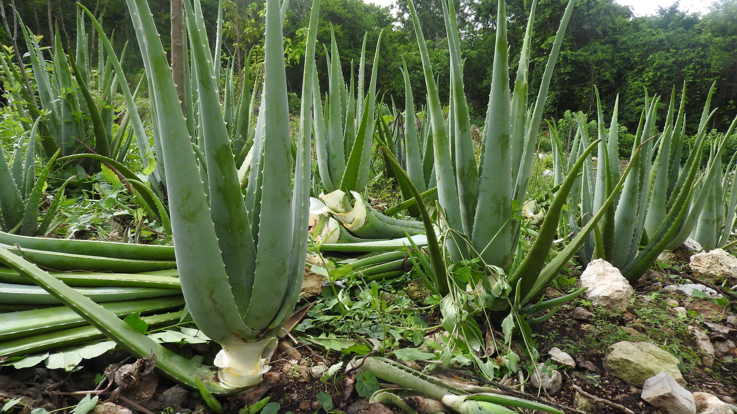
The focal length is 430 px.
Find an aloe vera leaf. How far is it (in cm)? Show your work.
Position in the image: (576, 239)
Endpoints: (525, 303), (640, 154)
Size in the image = √((640 − 525)² + (303 − 154)²) = 188 px
Physical size ≈ 38.1 cm
Distance = focal length × physical size / size in the image = 430 × 38.1 / 188 = 87.1 cm
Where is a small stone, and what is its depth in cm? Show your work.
Position in the image: (640, 362)
Endpoints: (604, 357), (677, 367)
Size in the image = √((677 − 604)² + (367 − 357)²) = 74 px
Physical size ≈ 14.6 cm
Distance = focal length × physical size / size in the image = 430 × 14.6 / 74 = 84.8 cm
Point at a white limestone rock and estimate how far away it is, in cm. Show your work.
Position in the image: (606, 286)
Endpoints: (586, 267), (628, 305)
Size in the image = √((628 − 586)² + (305 − 267)²) = 57 px
Physical size ≈ 14.3 cm
Distance = focal length × physical size / size in the image = 430 × 14.3 / 57 = 107.9 cm
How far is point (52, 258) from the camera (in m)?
0.816
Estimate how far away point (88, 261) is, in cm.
84.5
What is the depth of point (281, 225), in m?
0.674
